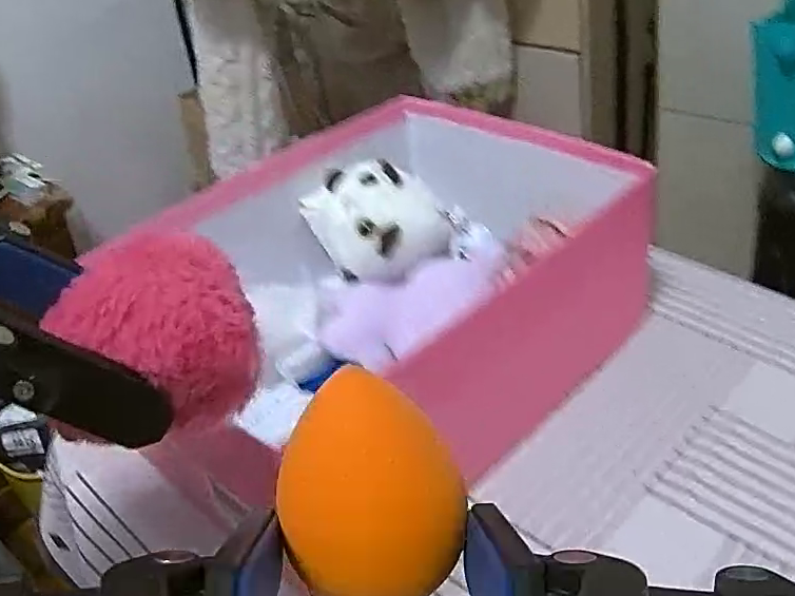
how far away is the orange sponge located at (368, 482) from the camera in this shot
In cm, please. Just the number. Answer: 13.3
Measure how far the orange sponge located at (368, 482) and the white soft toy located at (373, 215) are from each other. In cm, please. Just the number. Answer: 32.2
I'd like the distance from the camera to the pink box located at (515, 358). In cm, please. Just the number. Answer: 37.7
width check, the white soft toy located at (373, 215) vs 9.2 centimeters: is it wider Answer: no
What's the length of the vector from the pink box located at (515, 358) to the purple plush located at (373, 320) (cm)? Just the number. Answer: 9.9
